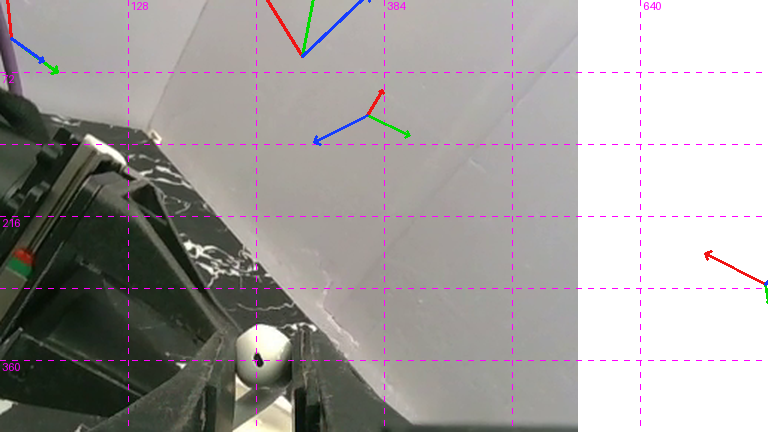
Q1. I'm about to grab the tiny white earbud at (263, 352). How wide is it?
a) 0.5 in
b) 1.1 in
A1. a

